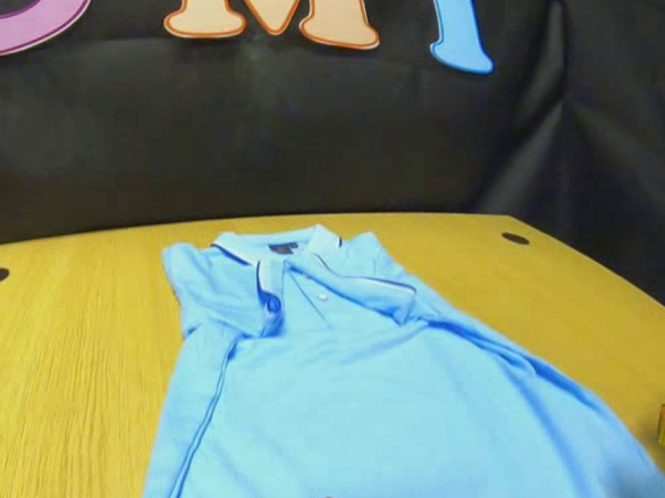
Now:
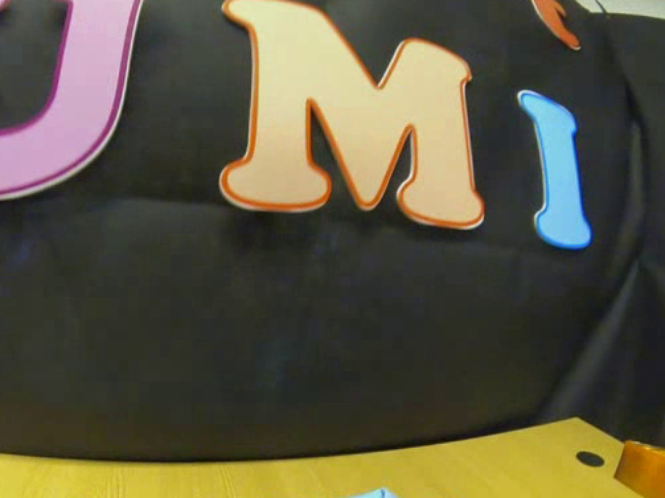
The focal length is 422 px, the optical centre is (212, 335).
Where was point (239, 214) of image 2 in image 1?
[181, 42]
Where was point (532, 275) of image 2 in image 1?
[432, 85]
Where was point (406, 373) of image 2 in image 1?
[327, 153]
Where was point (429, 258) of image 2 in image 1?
[336, 69]
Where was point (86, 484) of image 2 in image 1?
[89, 247]
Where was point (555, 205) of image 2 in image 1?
[452, 40]
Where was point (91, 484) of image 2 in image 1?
[93, 246]
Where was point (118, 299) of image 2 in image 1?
[102, 106]
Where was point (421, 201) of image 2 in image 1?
[320, 30]
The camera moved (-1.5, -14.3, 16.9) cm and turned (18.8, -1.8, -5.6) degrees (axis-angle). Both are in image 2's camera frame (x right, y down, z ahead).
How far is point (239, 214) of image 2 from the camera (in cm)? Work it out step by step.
Same point in image 1: (181, 42)
Lens distortion: too large to triangulate
Depth ≈ 36.3 cm
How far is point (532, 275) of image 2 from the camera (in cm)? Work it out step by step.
Same point in image 1: (432, 85)
Lens distortion: too large to triangulate
Depth ≈ 42.9 cm
